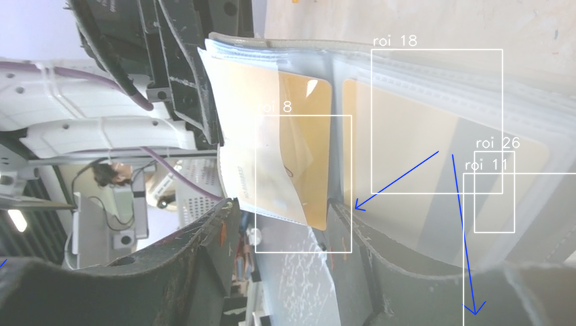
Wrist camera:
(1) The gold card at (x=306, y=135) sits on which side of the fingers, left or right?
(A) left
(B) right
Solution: B
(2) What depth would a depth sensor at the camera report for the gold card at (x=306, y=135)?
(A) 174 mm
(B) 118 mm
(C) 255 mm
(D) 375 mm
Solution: B
